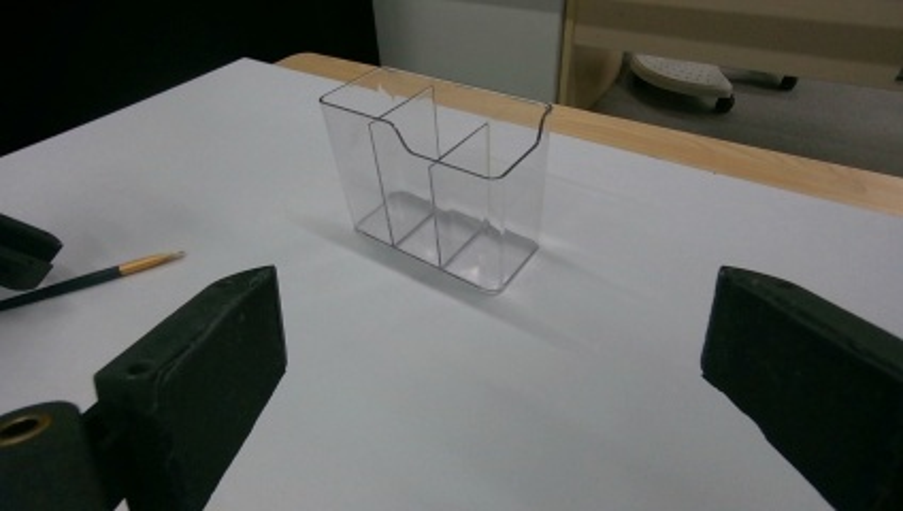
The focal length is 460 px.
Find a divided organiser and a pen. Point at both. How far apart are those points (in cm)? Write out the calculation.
Divided organiser: pixel (416, 196), depth ≈ 27.1 cm
Pen: pixel (145, 262), depth ≈ 32.4 cm
Difference in the image plane ≈ 19.8 cm
Depth difference = 32.4 - 27.1 = 5.3 cm
Straight-line distance = sqrt(difference in the image plane^2 + depth difference^2) = sqrt(19.8^2 + 5.3^2) = 20.5 cm
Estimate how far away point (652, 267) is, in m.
0.29
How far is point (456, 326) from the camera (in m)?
0.27
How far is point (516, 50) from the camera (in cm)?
148.5
